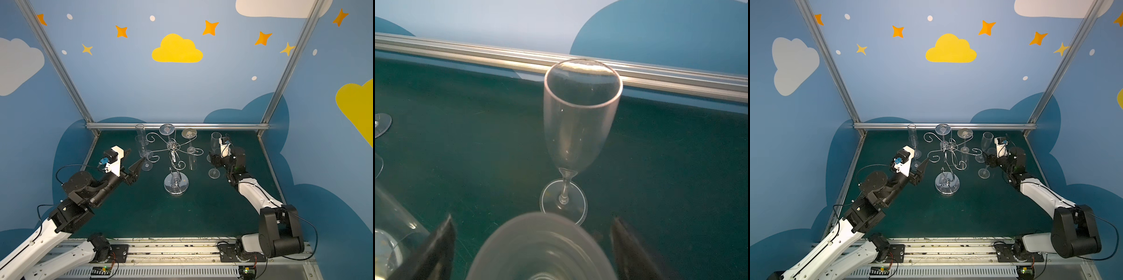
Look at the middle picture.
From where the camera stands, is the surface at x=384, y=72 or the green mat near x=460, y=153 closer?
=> Of the surface at x=384, y=72 and the green mat near x=460, y=153, the lower depth value goes to the green mat near x=460, y=153.
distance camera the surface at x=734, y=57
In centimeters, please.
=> The camera sees the surface at x=734, y=57 at a depth of 37 centimetres.
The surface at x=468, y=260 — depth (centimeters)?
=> In camera coordinates, the surface at x=468, y=260 has a depth of 25 centimetres.
